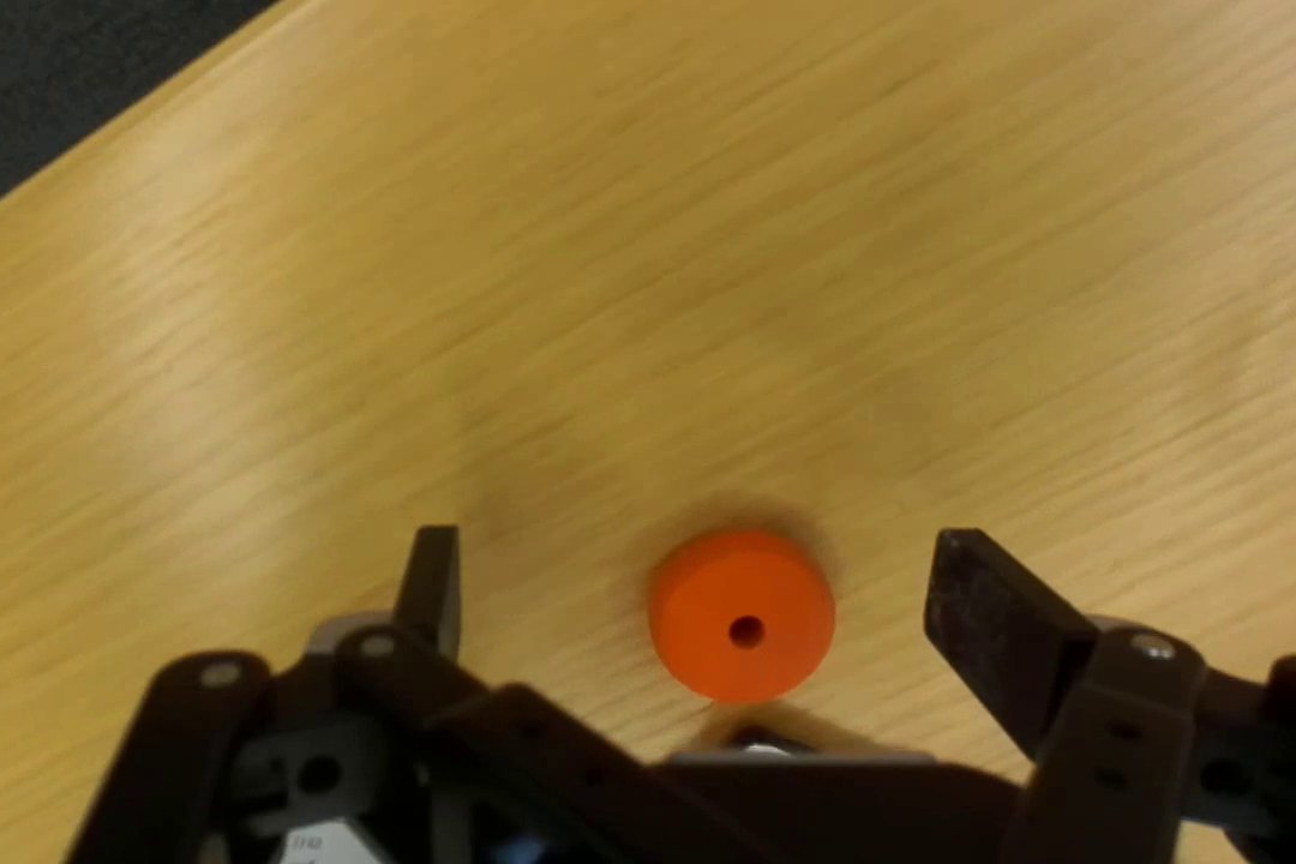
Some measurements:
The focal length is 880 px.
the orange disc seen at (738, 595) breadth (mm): 37
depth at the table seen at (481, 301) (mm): 165
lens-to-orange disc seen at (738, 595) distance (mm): 173
